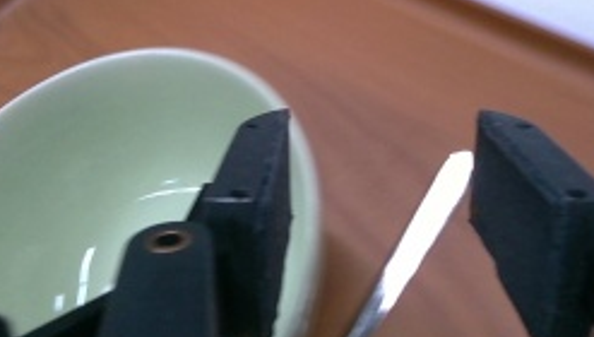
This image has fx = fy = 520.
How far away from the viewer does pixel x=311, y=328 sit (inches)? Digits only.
6.9
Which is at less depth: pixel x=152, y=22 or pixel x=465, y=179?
pixel x=465, y=179
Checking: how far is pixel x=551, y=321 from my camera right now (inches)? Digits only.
3.0
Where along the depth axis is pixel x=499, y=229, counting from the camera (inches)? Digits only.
3.5
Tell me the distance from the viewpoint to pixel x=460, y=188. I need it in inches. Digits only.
7.3
